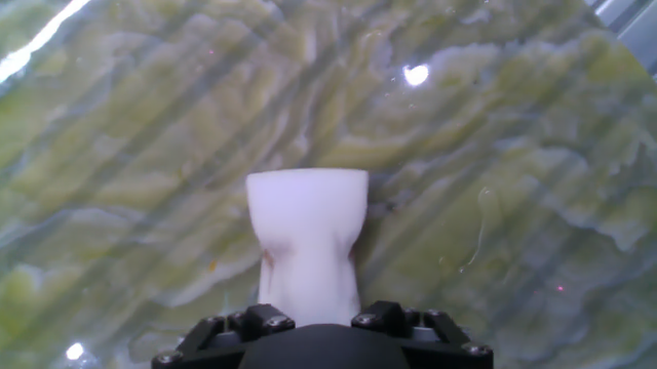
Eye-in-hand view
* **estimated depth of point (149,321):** 28 cm
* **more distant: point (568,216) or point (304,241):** point (568,216)
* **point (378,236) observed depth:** 30 cm
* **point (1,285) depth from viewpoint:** 28 cm
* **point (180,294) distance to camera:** 29 cm
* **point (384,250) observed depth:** 30 cm
